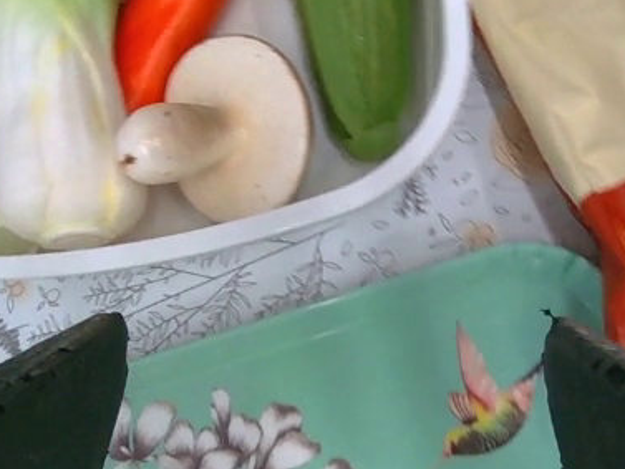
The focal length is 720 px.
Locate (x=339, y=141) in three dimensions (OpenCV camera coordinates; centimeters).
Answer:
(1.2, -4.0, 31.0)

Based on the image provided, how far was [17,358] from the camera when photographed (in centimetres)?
11.7

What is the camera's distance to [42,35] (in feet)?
0.93

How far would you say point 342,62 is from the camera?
0.29m

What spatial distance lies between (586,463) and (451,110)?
0.460ft

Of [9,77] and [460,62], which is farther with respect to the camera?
[9,77]

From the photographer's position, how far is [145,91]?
1.044ft

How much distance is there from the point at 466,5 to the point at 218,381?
184 mm

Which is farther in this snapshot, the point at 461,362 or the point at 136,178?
the point at 461,362

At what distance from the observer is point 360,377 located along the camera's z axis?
0.30 meters

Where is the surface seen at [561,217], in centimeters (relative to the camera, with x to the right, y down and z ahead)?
(10.5, -0.7, 29.8)

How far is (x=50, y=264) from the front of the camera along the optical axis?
10.00 inches

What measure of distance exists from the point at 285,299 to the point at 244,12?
5.51 inches

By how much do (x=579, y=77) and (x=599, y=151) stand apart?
33mm

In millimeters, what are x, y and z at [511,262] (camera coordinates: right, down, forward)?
(81, 11, 286)

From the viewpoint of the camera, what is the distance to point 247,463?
30.0cm

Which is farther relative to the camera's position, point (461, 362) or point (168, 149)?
point (461, 362)

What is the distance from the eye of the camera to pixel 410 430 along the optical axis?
0.29 metres

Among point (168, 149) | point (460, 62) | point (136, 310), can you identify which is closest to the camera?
point (460, 62)

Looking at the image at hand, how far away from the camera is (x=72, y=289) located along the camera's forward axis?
1.115ft

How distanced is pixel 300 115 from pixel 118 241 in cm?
8.9

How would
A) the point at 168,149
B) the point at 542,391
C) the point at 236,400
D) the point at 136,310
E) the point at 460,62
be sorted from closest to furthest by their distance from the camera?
the point at 460,62, the point at 168,149, the point at 542,391, the point at 236,400, the point at 136,310

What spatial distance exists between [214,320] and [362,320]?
0.07 metres
